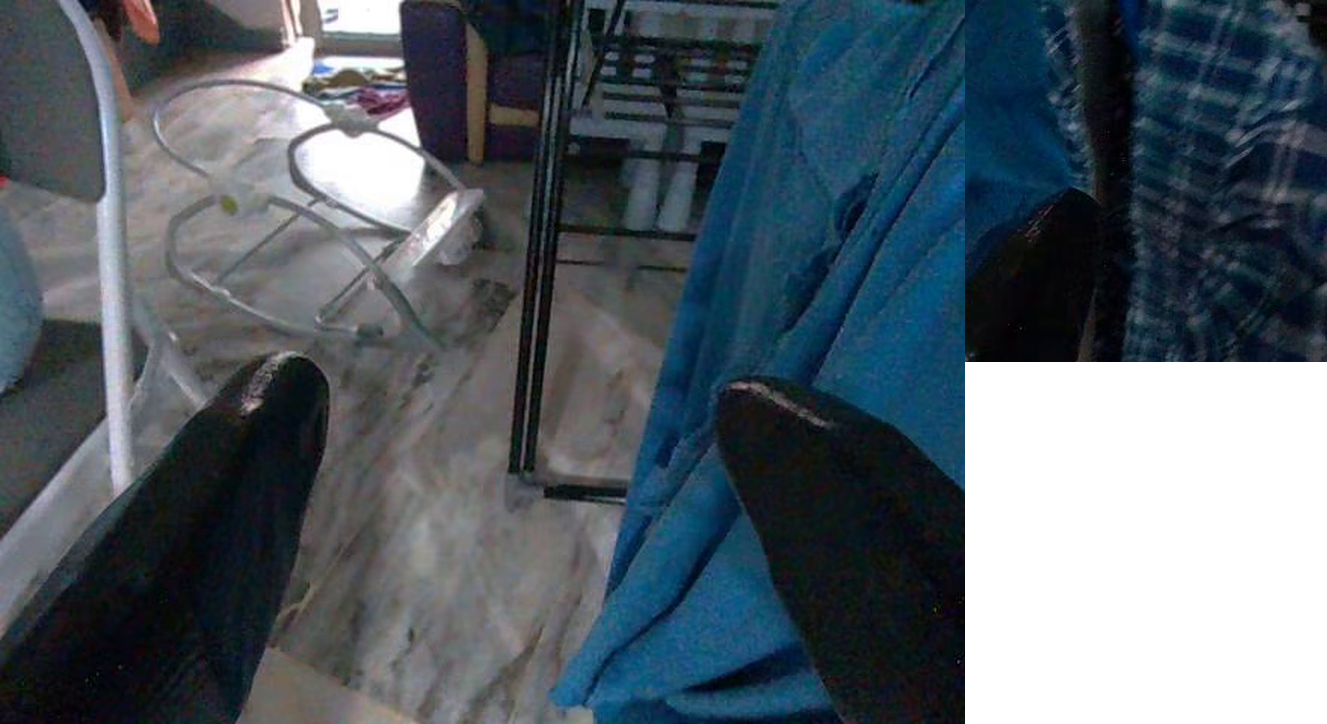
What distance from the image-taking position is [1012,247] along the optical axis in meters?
0.076

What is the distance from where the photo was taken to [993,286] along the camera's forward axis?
7.0 centimetres

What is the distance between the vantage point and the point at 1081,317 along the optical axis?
97 millimetres

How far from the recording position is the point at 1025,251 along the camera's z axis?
7.6 cm

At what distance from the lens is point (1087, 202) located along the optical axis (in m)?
0.109

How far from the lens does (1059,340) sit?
0.274ft

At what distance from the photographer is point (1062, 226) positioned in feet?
0.295

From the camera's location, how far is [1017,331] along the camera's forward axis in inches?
2.69
